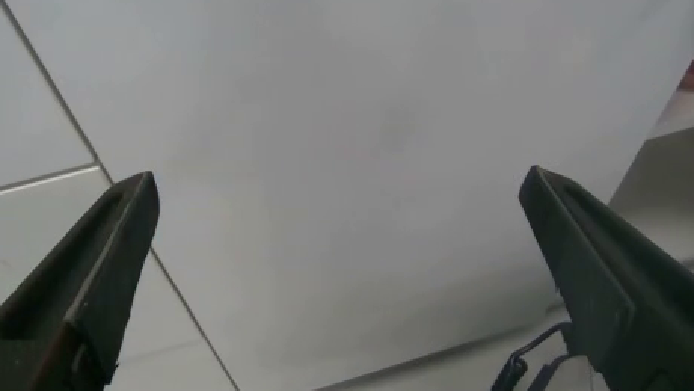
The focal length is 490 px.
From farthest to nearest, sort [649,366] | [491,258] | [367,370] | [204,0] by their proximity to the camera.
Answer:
[367,370] → [491,258] → [204,0] → [649,366]

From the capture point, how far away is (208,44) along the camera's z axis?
20.7cm

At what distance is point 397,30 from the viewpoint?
236mm

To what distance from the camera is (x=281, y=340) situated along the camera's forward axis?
1.458ft

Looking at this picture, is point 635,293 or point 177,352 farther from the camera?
point 177,352

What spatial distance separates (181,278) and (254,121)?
0.135 m

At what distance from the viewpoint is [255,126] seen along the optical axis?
0.248m

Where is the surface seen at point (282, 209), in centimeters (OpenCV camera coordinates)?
(-4.0, 0.8, 30.4)

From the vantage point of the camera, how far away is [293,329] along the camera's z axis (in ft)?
1.431

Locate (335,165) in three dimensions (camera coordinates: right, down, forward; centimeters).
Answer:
(-0.8, -1.8, 29.1)

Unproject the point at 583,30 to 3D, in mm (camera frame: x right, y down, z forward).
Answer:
(126, -89, 279)

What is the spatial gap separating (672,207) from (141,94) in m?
0.743

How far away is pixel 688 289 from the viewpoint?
3.55 inches

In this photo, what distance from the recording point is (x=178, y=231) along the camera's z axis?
0.287 meters

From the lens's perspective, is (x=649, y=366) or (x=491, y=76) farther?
(x=491, y=76)

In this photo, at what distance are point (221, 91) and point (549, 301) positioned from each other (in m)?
0.527

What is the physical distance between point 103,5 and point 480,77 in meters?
0.191

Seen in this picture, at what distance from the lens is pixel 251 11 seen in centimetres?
20.3

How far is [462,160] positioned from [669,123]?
8.76 inches

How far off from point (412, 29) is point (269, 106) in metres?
0.077

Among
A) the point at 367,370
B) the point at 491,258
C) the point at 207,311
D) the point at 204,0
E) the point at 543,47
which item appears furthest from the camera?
the point at 367,370

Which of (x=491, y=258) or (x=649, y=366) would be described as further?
(x=491, y=258)

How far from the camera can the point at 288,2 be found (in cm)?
20.6
